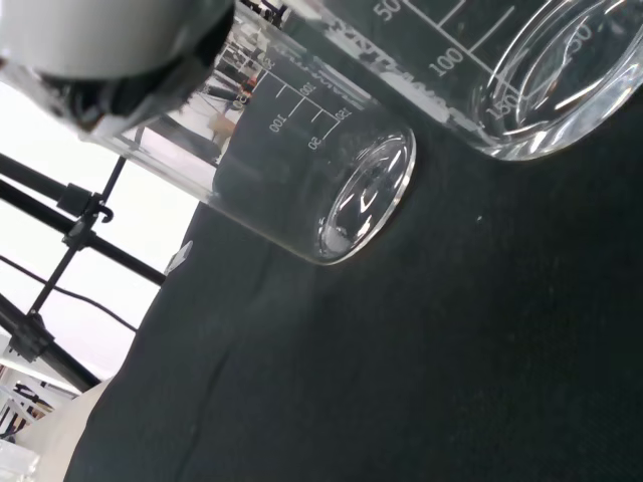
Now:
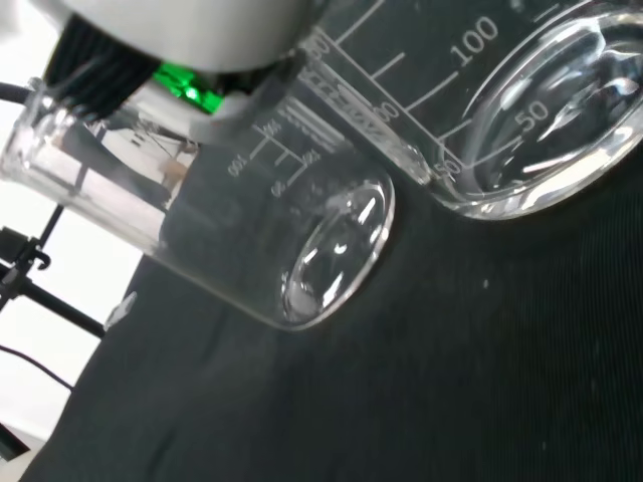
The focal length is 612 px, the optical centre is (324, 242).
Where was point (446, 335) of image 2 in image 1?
[448, 262]
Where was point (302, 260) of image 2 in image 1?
[337, 206]
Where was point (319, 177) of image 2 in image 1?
[351, 132]
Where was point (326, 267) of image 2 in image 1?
[356, 211]
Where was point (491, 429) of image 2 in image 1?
[475, 330]
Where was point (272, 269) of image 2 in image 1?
[310, 214]
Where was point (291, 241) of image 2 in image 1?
[327, 189]
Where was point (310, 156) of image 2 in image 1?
[342, 113]
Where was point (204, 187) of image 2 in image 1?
[249, 143]
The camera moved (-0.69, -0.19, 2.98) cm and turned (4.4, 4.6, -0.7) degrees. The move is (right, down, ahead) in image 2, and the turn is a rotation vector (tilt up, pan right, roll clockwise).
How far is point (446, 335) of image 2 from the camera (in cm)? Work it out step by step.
Match in image 1: (448, 262)
Lens distortion: small
With the camera's turn undone = (448, 262) rotated by (-4.4, -4.6, 0.7) degrees = (398, 310)
Disparity in x = 398 - 446 = -48 px
Pixels from centre = 398 - 324 = 74 px
Depth = (focal length · move right - pixels from centre · move ahead) / disparity = (612 · (-0.69) - 74 · 2.98) / (-48) = (-422.28 - 220.52) / (-48) = -642.8 / (-48) = 13.4 cm
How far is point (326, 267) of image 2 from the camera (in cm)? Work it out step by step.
Match in image 1: (356, 211)
Lens distortion: small
With the camera's turn undone = (356, 211) rotated by (-4.4, -4.6, 0.7) degrees = (307, 258)
Disparity in x = 307 - 326 = -19 px
Pixels from centre = 307 - 324 = -17 px
Depth = (focal length · move right - pixels from centre · move ahead) / disparity = (612 · (-0.69) - (-17) · 2.98) / (-19) = (-422.28 - (-50.66)) / (-19) = -371.62 / (-19) = 19.6 cm
